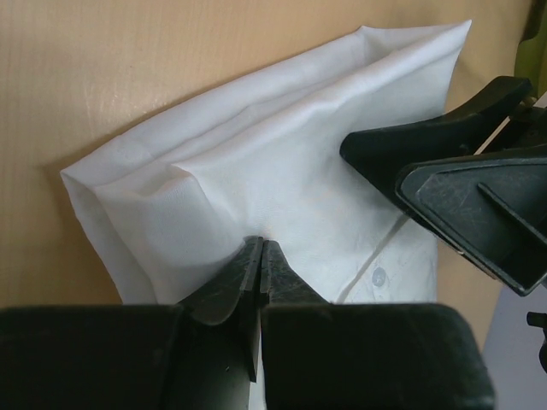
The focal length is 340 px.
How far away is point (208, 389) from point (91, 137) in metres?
0.085

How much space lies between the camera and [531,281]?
14.4 cm

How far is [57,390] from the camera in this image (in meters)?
0.029

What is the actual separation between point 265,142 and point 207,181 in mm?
29

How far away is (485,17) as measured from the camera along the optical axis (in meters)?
0.288

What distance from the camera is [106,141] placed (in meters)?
0.105

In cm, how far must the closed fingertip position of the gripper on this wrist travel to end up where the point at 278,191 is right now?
2.5

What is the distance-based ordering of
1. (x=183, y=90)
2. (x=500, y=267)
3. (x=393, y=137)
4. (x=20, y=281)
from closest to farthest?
(x=20, y=281)
(x=183, y=90)
(x=500, y=267)
(x=393, y=137)

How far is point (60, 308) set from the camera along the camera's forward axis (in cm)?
3.4

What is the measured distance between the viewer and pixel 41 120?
3.65 inches

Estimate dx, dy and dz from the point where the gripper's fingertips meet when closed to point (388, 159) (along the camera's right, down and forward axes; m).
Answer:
(0.068, -0.044, 0.035)

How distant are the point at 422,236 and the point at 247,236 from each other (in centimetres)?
16.1

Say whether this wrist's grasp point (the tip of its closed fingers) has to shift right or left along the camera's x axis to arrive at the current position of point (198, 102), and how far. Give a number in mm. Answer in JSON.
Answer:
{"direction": "left", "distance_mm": 22}

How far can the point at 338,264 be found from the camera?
186mm

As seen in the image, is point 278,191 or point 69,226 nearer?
point 69,226

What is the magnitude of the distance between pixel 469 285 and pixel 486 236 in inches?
15.24

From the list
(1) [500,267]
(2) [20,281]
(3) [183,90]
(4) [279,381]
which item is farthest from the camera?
(1) [500,267]

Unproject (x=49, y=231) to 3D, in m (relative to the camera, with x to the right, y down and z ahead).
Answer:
(-0.069, 0.007, 0.100)

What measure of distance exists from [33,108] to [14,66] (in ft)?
0.035

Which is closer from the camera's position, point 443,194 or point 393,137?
point 443,194

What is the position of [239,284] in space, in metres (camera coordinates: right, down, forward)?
(-0.010, 0.021, 0.093)

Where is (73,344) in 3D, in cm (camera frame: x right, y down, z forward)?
(-1.9, 1.3, 3.1)

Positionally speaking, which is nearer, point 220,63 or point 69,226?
point 69,226

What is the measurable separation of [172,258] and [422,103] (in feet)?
0.508

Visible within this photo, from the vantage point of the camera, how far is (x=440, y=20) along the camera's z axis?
234 mm

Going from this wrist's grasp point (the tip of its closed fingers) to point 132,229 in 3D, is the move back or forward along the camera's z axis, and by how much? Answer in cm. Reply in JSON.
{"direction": "back", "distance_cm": 4.5}

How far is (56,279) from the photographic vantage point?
0.105 m
